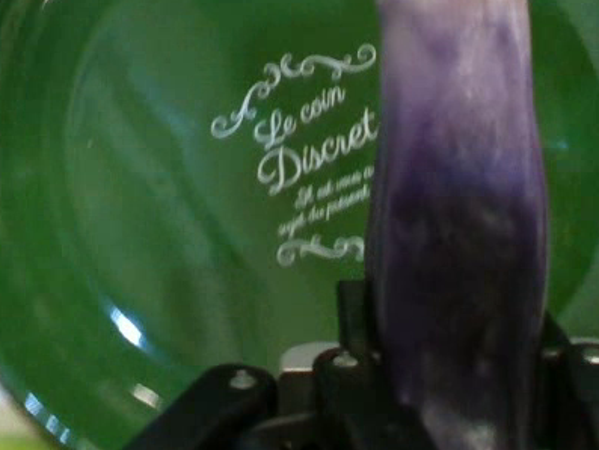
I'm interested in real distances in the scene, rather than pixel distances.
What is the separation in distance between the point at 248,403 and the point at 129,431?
0.163 m

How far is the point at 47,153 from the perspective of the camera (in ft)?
0.908

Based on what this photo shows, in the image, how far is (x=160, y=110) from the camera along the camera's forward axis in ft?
0.889

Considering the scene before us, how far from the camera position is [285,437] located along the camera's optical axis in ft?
0.435

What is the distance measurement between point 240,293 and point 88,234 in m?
0.051

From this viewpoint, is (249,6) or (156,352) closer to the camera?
(249,6)

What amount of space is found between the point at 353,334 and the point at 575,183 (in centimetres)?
13.0

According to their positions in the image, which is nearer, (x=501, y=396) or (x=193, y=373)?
(x=501, y=396)

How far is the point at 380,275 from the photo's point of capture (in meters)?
0.153

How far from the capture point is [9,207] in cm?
27.6

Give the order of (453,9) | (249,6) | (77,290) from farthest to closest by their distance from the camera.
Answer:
(77,290) > (249,6) > (453,9)

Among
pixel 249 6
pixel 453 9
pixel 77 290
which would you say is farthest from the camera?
pixel 77 290

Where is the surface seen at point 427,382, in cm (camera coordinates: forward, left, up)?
(15.0, -2.1, -2.5)

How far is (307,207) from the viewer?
272 millimetres

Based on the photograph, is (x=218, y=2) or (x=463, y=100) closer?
(x=463, y=100)

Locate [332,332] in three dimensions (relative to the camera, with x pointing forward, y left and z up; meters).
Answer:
(0.280, -0.010, -0.033)

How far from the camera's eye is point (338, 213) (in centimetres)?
27.1

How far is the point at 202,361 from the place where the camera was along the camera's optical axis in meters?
0.288

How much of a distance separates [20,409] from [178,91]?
10.7cm

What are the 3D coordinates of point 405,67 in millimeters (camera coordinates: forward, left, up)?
(143, -17, 25)

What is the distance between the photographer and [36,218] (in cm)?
28.0

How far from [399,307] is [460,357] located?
1.2 centimetres
